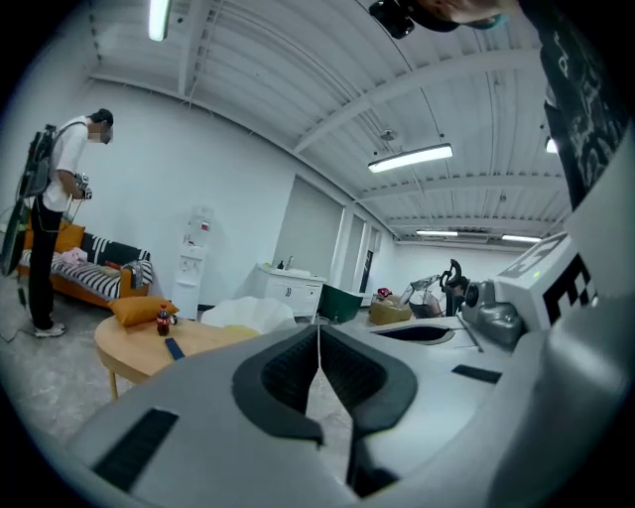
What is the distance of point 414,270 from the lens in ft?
14.53

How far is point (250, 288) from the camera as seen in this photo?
2072 mm

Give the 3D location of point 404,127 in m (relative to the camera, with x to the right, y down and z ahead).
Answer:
(1.091, -1.592, 1.398)

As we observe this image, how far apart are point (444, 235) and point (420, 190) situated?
2612 millimetres

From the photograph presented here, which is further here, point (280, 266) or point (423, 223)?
point (423, 223)

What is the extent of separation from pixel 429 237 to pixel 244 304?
5314 mm

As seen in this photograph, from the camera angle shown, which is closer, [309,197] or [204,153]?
[204,153]

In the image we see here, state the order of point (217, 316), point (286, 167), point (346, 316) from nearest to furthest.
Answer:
point (217, 316) < point (286, 167) < point (346, 316)

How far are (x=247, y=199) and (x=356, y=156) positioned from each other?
187.9cm

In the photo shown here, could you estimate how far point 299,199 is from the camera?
262.8cm

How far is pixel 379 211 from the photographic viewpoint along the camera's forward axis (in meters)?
4.06

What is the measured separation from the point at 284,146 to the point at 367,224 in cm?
297.4

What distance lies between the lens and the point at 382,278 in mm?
4665

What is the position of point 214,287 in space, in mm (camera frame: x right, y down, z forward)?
(-1357, 443, 1743)

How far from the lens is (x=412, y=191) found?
245.3cm

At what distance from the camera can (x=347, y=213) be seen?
3.47 metres

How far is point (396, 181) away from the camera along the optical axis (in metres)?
2.57

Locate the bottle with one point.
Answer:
(164,320)
